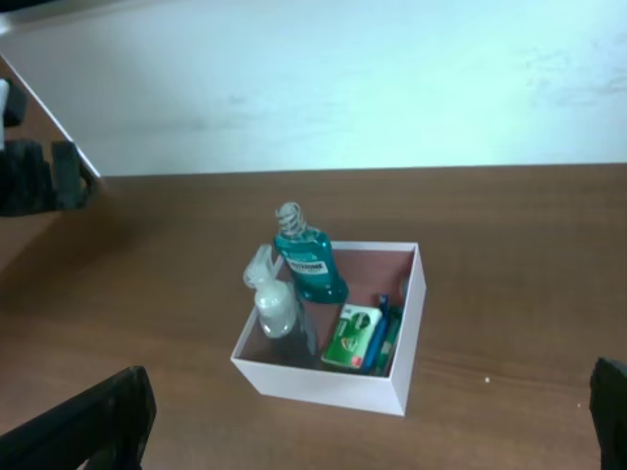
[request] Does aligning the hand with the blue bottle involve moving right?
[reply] No
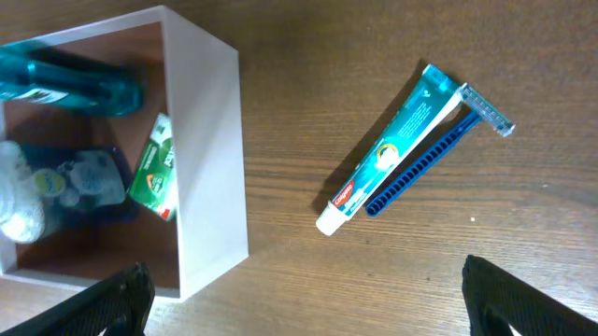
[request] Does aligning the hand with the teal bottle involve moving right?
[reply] No
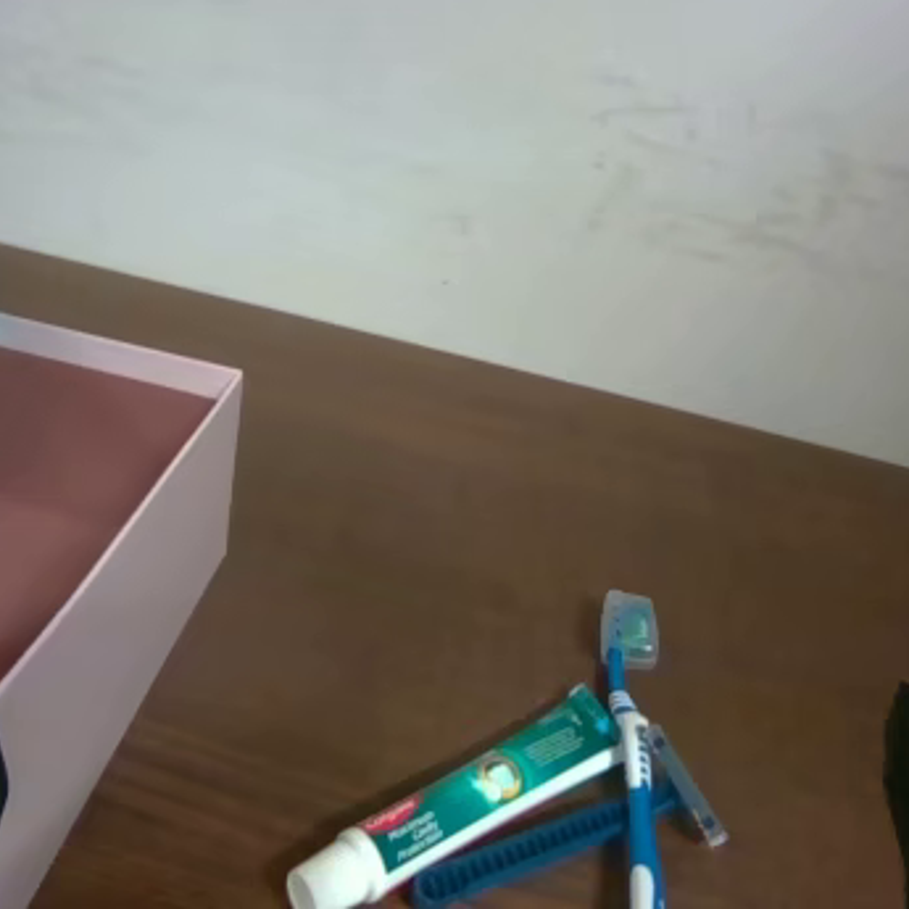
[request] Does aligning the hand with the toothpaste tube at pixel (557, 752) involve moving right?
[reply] Yes
